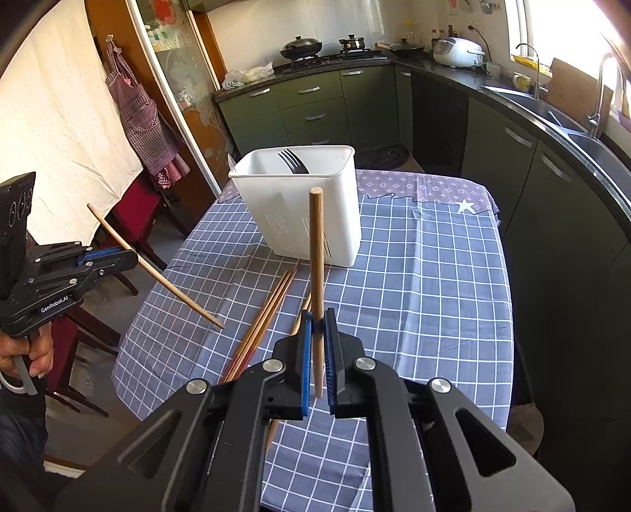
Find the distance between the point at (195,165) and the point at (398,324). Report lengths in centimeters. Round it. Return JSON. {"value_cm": 135}
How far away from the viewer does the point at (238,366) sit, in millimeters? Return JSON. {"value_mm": 277}
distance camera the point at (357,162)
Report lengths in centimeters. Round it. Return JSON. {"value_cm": 175}
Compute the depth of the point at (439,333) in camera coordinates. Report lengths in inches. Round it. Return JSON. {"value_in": 10}
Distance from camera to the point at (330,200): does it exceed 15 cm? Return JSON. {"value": true}
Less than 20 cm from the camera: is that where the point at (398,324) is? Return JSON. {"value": false}
